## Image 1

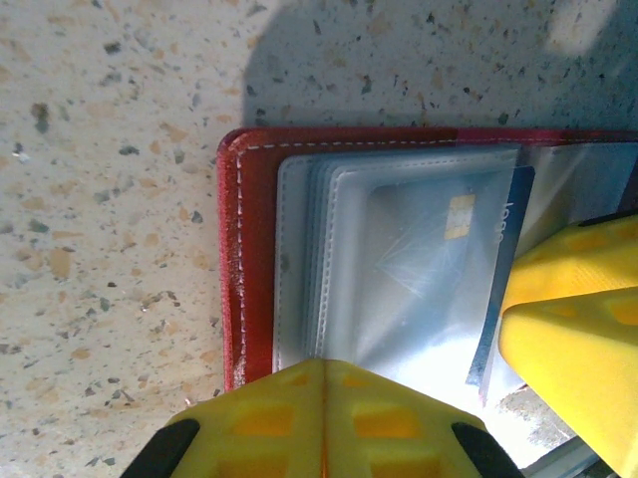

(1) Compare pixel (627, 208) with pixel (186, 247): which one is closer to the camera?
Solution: Pixel (186, 247).
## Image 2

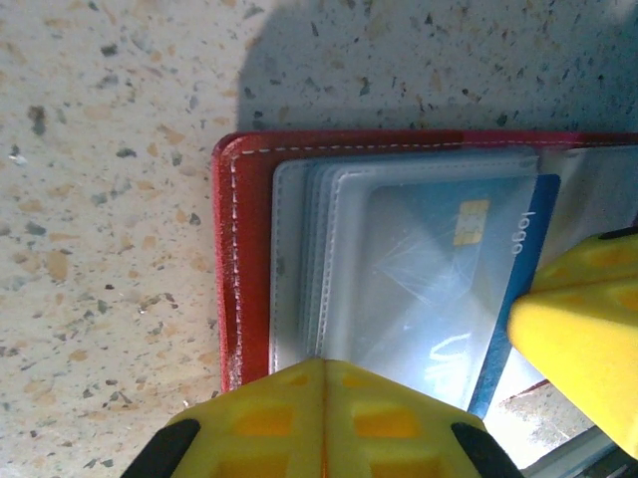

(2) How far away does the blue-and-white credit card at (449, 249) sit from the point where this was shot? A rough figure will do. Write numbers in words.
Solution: Four inches.
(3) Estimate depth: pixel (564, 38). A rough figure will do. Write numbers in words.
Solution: Four inches.
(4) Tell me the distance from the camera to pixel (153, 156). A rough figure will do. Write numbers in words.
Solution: Three inches.
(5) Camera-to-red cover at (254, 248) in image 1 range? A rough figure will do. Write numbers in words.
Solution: Three inches.
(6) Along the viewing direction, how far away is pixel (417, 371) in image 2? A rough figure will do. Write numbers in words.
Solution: Four inches.
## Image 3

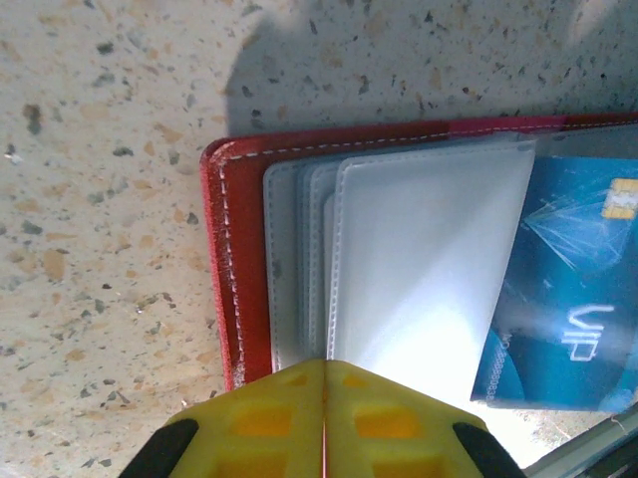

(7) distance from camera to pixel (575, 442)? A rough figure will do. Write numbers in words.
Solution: Ten inches.
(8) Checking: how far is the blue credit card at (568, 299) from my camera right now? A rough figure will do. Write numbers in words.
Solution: Four inches.
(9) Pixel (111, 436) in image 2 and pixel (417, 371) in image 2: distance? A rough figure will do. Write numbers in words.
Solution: Three inches.
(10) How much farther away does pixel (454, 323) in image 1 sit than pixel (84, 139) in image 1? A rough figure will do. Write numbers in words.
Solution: Two inches.
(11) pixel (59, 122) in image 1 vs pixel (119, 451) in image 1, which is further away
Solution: Pixel (119, 451) in image 1.
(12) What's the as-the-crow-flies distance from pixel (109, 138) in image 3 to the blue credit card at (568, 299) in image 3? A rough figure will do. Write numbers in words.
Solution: Five inches.
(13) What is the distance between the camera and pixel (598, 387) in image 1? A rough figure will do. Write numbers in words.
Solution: Three inches.
